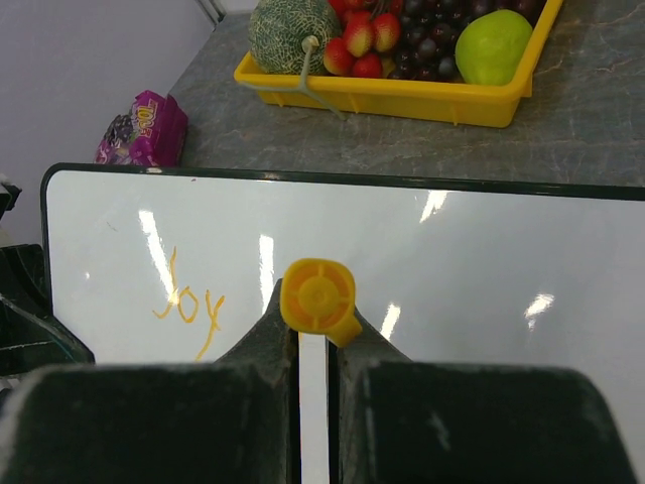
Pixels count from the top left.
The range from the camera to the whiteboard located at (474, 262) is 186 millimetres.
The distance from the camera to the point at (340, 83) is 441 millimetres.
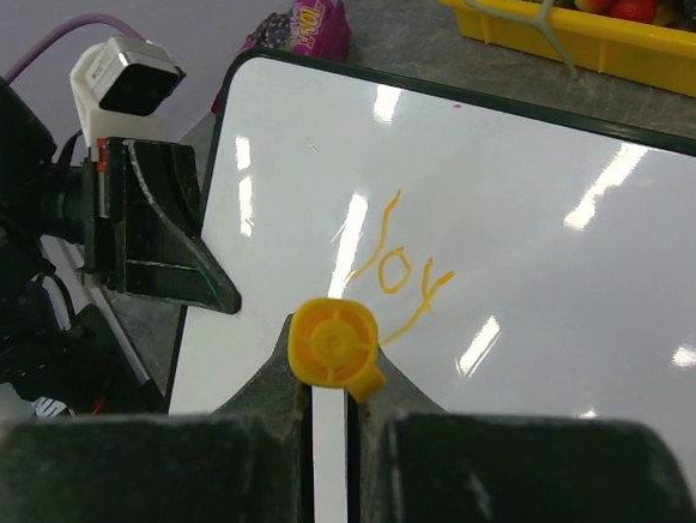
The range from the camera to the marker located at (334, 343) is 81 millimetres.
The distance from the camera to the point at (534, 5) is 417 millimetres.
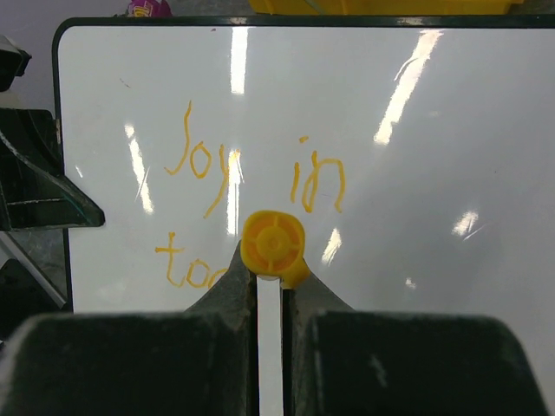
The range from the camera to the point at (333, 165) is 196 millimetres.
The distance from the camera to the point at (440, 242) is 182 millimetres.
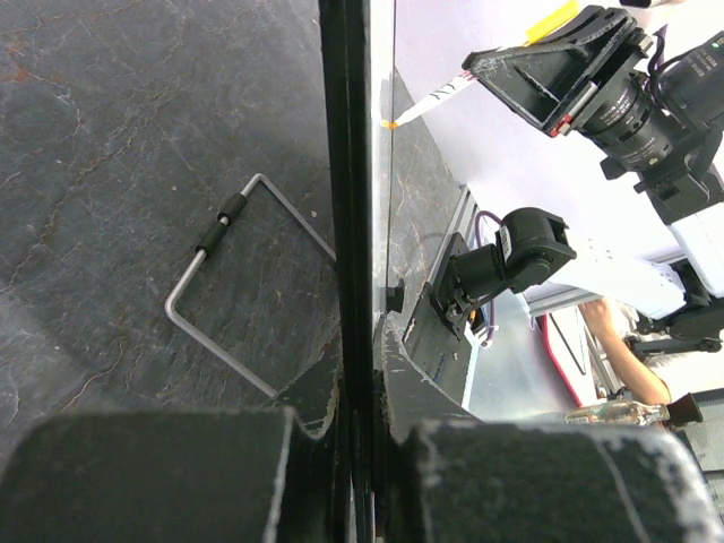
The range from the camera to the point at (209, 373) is 243 millimetres.
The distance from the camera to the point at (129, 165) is 246 millimetres.
